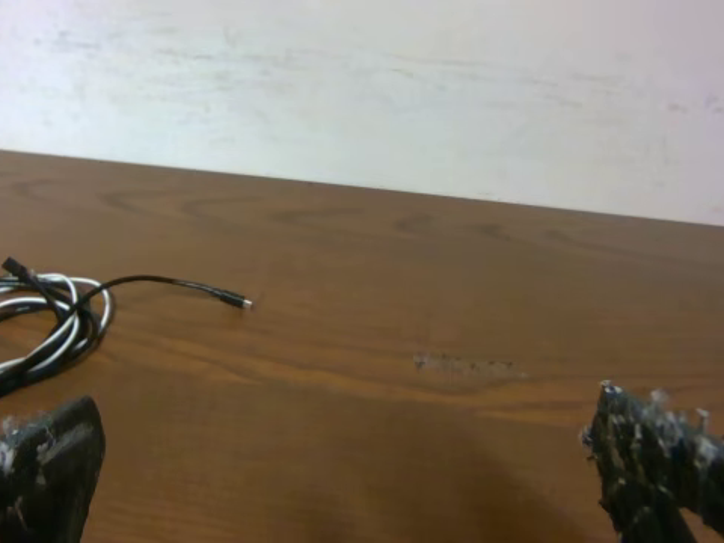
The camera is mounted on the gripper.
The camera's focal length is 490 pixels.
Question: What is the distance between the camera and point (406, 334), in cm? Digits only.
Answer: 37.9

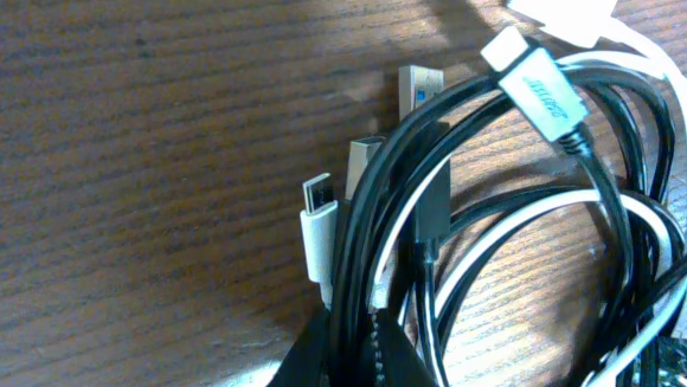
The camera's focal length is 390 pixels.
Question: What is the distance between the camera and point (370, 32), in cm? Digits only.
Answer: 8.7

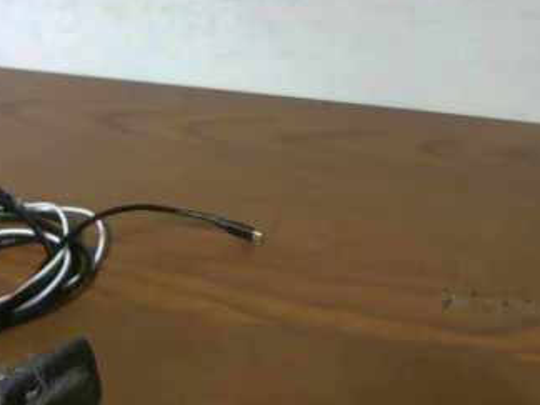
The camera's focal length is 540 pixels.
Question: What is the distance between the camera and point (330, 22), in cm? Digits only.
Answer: 55.3

